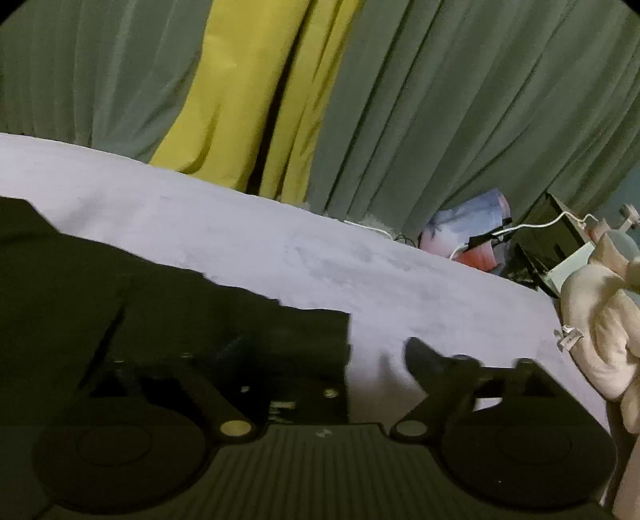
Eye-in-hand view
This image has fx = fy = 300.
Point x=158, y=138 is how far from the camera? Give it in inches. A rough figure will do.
27 in
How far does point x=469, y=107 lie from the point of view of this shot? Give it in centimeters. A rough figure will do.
73 cm
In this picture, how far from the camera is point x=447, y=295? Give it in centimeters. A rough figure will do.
29 cm
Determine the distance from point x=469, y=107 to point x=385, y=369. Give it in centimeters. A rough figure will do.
86 cm
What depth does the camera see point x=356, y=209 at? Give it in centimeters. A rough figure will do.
102 cm
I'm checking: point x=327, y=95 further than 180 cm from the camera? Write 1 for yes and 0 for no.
0
